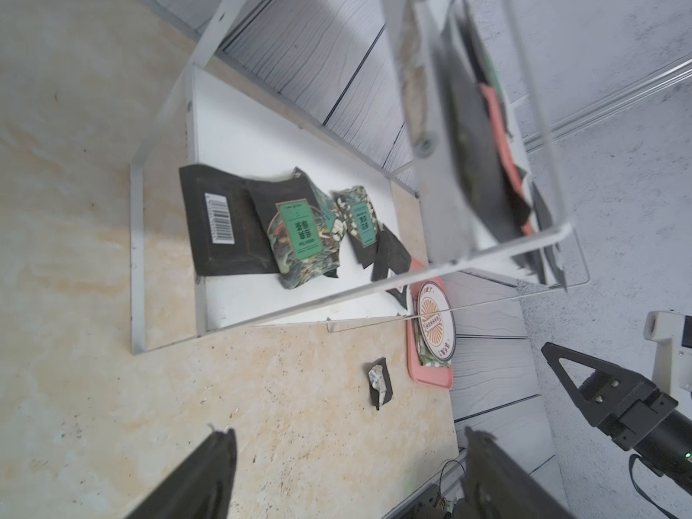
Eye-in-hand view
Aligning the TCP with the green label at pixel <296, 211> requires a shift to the left.
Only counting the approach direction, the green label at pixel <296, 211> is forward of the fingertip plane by 19.3 cm.
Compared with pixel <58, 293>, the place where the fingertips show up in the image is lower.
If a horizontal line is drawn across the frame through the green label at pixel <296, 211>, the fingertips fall below it.
